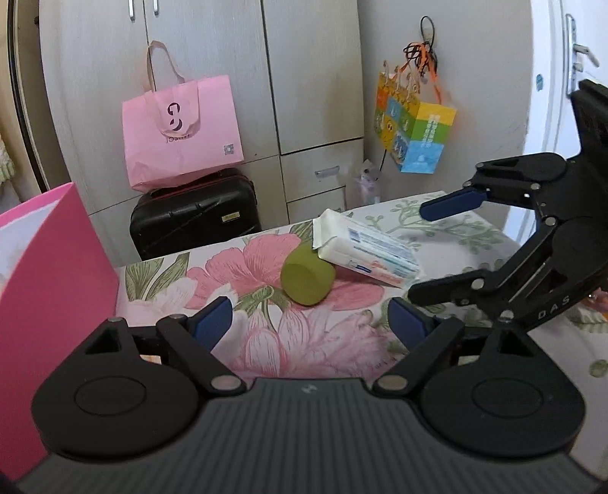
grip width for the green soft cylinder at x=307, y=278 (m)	0.041
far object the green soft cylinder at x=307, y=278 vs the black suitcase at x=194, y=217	black suitcase
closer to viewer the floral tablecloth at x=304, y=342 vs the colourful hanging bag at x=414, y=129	floral tablecloth
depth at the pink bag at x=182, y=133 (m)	0.651
